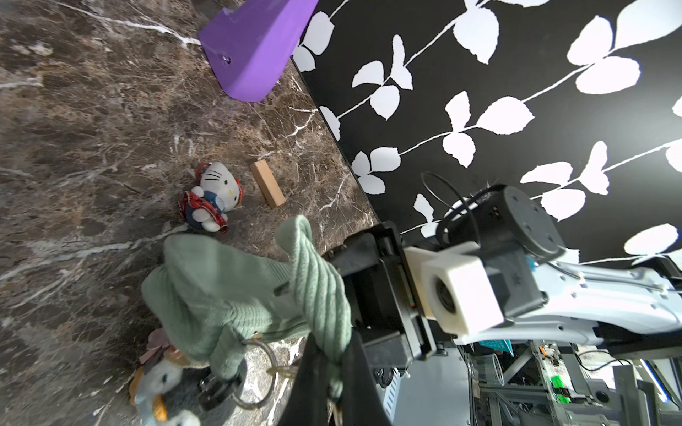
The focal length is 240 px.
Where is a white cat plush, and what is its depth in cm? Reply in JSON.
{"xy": [211, 198], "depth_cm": 28.0}
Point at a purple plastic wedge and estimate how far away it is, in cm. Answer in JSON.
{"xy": [249, 37], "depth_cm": 34.9}
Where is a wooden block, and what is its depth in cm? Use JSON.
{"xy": [261, 172], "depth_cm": 38.3}
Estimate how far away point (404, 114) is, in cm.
63.5
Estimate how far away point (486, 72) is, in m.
0.531
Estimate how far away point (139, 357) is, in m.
0.217
